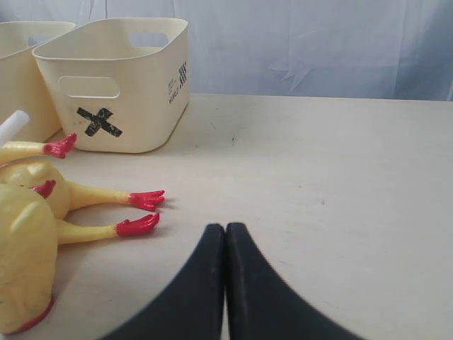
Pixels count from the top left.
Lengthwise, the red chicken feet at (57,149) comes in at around 1.2 in.
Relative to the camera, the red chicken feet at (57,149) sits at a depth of 13.0 in.
